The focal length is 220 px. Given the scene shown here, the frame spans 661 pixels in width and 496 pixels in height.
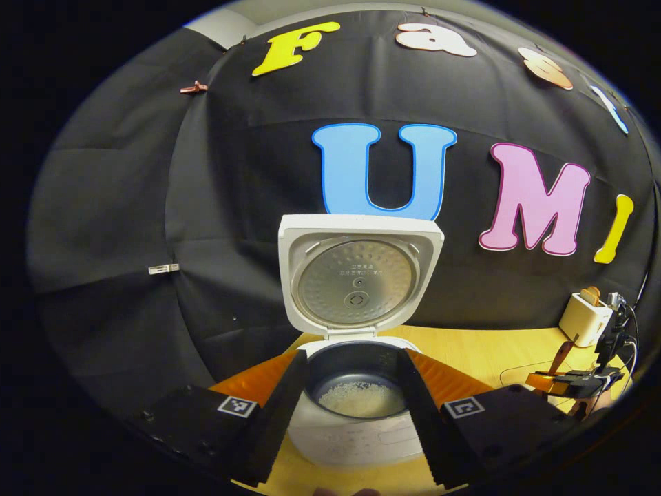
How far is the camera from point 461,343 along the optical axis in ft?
1.77

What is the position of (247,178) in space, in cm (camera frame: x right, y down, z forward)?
(-24.8, -23.0, 58.9)

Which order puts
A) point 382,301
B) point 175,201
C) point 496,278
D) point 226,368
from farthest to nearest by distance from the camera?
1. point 226,368
2. point 175,201
3. point 496,278
4. point 382,301

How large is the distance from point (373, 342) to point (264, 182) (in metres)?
0.53

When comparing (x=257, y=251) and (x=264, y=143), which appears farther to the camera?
(x=257, y=251)

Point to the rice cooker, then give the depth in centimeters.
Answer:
(360, 386), 36.7 centimeters

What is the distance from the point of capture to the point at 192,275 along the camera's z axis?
61.1 centimetres

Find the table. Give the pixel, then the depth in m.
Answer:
(484, 351), 0.472 m

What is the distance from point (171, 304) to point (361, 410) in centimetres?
62.6

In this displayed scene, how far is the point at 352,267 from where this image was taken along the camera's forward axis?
324 mm

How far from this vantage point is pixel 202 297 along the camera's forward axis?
2.092 ft

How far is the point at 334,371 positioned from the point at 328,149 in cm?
56.7

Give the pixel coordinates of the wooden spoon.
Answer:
(560,359)

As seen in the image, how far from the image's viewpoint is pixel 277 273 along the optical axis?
0.69 m

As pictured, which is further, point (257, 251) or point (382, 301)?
point (257, 251)

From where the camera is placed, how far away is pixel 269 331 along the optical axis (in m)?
0.78

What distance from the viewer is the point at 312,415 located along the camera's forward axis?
204mm

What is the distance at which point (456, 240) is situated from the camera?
0.47 meters

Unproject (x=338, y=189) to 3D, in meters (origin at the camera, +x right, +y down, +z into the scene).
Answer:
(0.017, -0.163, 0.518)

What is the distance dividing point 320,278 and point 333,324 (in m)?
0.13
